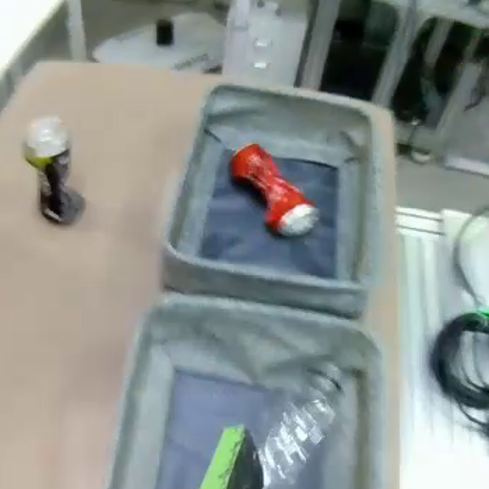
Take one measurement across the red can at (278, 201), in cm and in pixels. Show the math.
True size ≈ 12.8 cm
Endpoints: (236, 154), (306, 232)
Size in pixels = √((306 − 236)² + (232 − 154)²) = 105 px
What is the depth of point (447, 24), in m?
1.83
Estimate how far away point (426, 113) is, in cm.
190.7
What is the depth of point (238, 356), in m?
0.49
